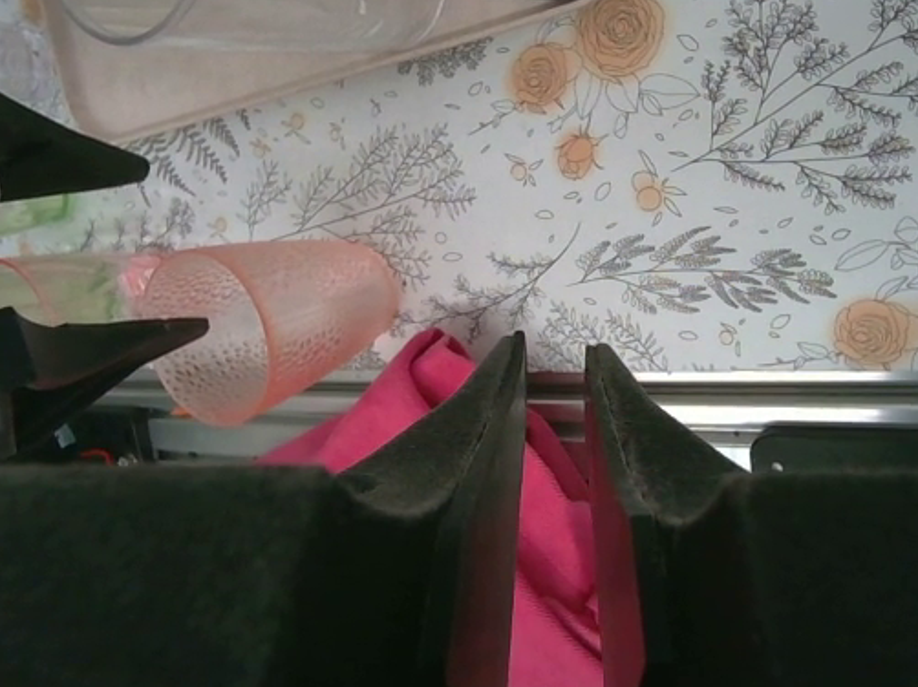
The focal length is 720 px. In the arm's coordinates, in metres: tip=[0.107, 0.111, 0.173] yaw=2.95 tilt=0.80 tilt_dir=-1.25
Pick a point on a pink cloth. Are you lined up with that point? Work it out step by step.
Pink cloth: pixel (553, 625)
Where the gripper would land if lowered vertically: (740, 243)
Error right in the picture ≈ -0.058 m
Error up in the picture ≈ -0.160 m
Picture right, in the arm's axes = (cos(yaw), sin(yaw)) = (cos(2.95), sin(2.95)) = (-0.982, 0.190)
Picture up, in the arm's axes = (-sin(yaw), cos(yaw)) = (-0.190, -0.982)
Move = error right × picture right + error up × picture up = -0.058 × (-0.982, 0.190) + (-0.160) × (-0.190, -0.982) = (0.087, 0.146) m
Goal = tip + move = (0.107, 0.111) + (0.087, 0.146) = (0.194, 0.257) m
Distance to move = √(0.087² + 0.146²) = 0.170 m
Lined up (within 0.02 m)? 0.170 ≥ 0.02, so no
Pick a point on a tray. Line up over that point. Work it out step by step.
Tray: pixel (147, 90)
Where the gripper would land if lowered vertically: (740, 243)
Error right in the picture ≈ -0.352 m
Error up in the picture ≈ 0.067 m
Picture right, in the arm's axes = (cos(yaw), sin(yaw)) = (cos(2.95), sin(2.95)) = (-0.982, 0.190)
Picture up, in the arm's axes = (-sin(yaw), cos(yaw)) = (-0.190, -0.982)
Move = error right × picture right + error up × picture up = -0.352 × (-0.982, 0.190) + 0.067 × (-0.190, -0.982) = (0.333, -0.133) m
Goal = tip + move = (0.107, 0.111) + (0.333, -0.133) = (0.440, -0.022) m
Distance to move = √(0.333² + (-0.133)²) = 0.359 m
Already lined up (within 0.02 m)? 0.359 ≥ 0.02, so no
